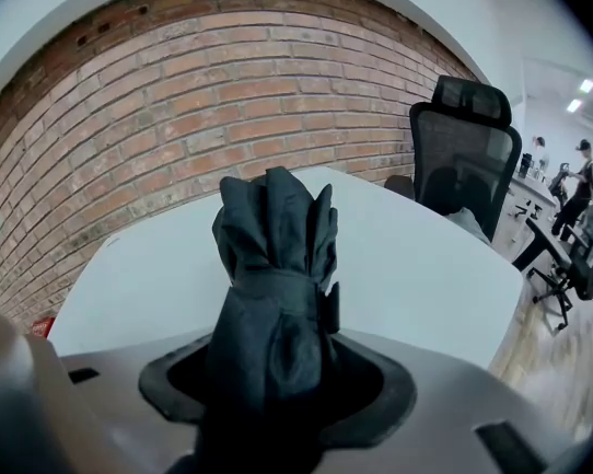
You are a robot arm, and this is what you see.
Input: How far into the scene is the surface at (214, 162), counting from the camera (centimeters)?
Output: Around 42.2 centimeters.
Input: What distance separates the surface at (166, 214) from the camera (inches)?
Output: Close to 15.8 inches.
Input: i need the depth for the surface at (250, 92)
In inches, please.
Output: The camera is 14.3 inches from the surface at (250, 92).
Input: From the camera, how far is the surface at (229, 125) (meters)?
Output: 0.387 meters or so.
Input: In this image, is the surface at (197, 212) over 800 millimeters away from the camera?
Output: no
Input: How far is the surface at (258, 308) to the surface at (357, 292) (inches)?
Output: Around 5.2 inches.
